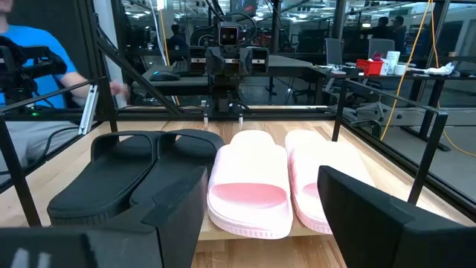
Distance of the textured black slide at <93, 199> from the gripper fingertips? 23.7 centimeters
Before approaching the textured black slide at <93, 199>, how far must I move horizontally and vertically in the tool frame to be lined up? left by 17.4 centimeters / down by 10.3 centimeters
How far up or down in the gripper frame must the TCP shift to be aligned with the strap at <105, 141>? down by 8.2 centimeters
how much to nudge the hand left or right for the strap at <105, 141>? left by 22.0 centimeters
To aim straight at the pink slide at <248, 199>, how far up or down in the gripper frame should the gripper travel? down by 10.2 centimeters
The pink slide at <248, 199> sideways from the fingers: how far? left by 0.4 centimeters
